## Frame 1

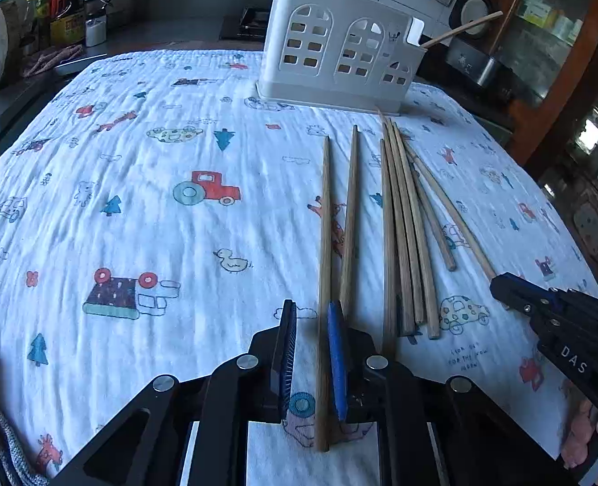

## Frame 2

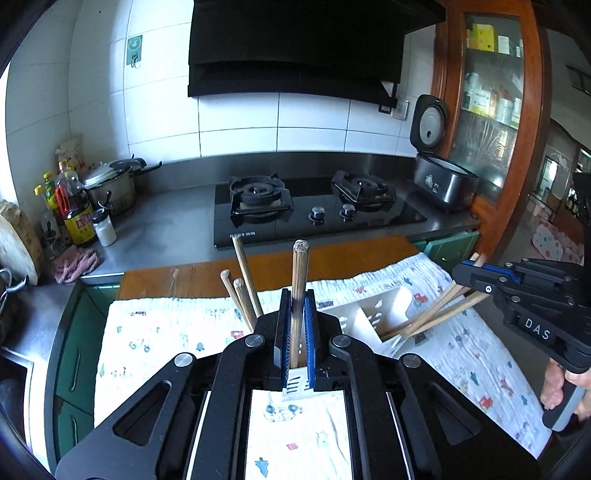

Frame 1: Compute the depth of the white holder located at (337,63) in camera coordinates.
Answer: 0.254 m
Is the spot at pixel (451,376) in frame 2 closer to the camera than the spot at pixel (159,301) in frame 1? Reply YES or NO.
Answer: NO
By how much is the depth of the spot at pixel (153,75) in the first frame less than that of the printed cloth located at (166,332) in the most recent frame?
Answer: 0.045 m
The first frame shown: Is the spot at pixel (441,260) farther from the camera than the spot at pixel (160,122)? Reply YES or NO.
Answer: NO
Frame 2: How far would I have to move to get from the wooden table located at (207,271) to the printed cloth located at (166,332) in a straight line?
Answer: 0.175 m
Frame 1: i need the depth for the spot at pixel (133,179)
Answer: 0.169 m
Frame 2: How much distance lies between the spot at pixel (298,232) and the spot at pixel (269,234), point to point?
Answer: 0.082 m
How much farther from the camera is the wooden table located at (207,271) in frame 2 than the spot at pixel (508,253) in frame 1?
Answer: 0.271 m
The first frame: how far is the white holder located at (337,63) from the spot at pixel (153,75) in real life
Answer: 0.251 m
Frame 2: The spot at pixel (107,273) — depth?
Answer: 0.441 m
